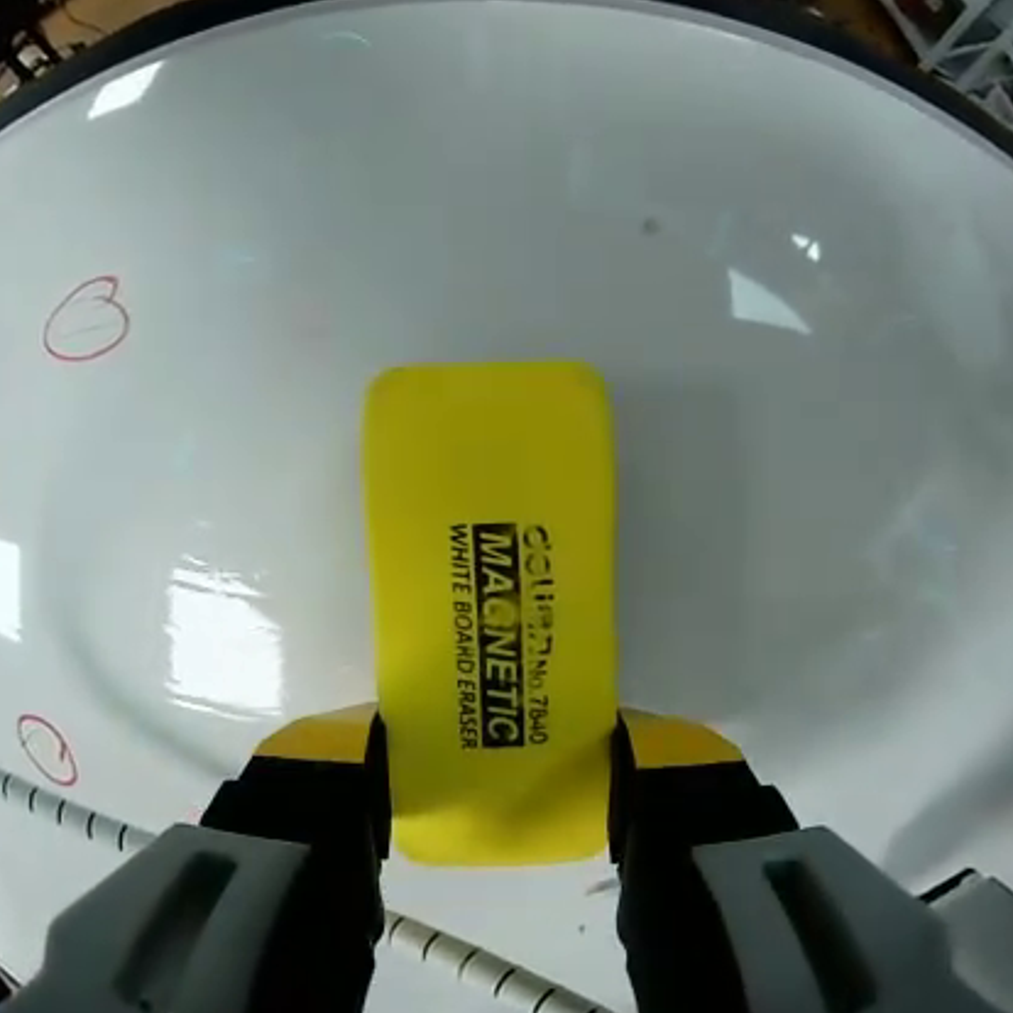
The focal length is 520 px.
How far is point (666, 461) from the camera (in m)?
0.12
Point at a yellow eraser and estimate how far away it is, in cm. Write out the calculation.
Position in the image: (490, 480)
Edge pixels: (374, 614), (612, 612)
Apparent span = √((612 - 374)² + (614 - 612)²) = 238 px
Actual span ≈ 4.2 cm
Distance = focal length · actual span / apparent span = 520 · 4.2 / 238 = 9.2 cm
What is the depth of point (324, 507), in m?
0.12
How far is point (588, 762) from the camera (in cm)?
8.5
